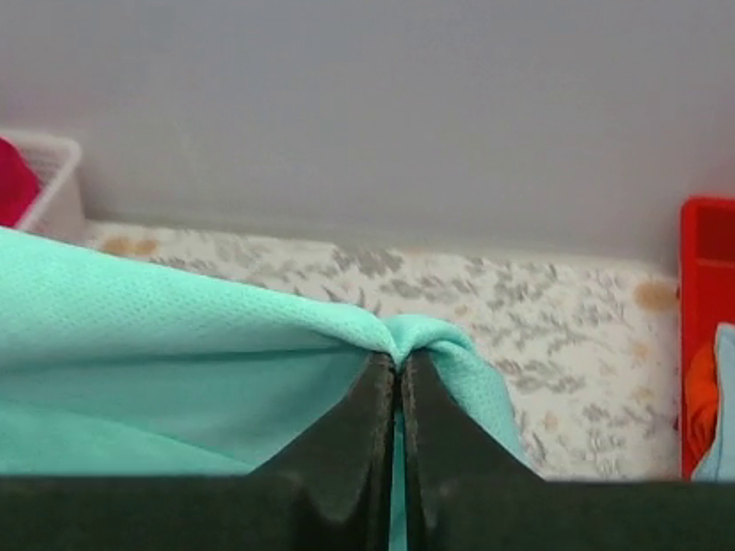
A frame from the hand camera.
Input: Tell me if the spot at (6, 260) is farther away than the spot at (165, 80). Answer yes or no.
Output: no
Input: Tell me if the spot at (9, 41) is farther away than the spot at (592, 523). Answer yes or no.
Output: yes
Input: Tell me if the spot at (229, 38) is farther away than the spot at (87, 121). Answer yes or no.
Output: no
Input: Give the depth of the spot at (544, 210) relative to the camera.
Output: 28.3 in
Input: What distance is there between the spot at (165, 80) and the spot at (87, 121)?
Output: 5.3 in
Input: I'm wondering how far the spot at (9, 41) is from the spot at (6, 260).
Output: 26.9 in
